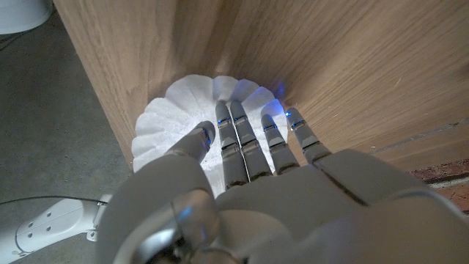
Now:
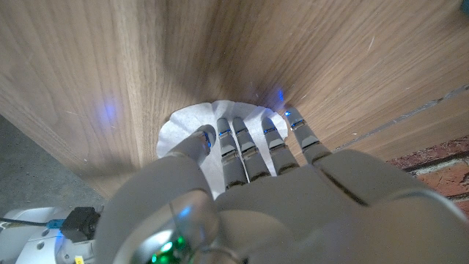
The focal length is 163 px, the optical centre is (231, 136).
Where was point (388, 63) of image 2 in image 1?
[410, 95]
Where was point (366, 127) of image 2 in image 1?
[385, 142]
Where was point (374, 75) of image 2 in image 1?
[397, 103]
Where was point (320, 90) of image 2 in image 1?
[350, 111]
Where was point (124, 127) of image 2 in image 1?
hidden
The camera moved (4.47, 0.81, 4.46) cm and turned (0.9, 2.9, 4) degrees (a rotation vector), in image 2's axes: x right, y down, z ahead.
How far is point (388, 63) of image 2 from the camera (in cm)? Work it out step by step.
Same point in image 1: (410, 95)
Lens distortion: small, but non-square pixels can throw off triangulation
Depth ≈ 14.6 cm
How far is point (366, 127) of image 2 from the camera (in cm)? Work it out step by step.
Same point in image 1: (385, 142)
Lens distortion: small
With the camera's turn undone = (385, 142) rotated by (-0.9, -2.9, -4) degrees = (370, 134)
Shift in y = 134 - 127 = 7 px, too small to triangulate
Depth ≈ 25.1 cm
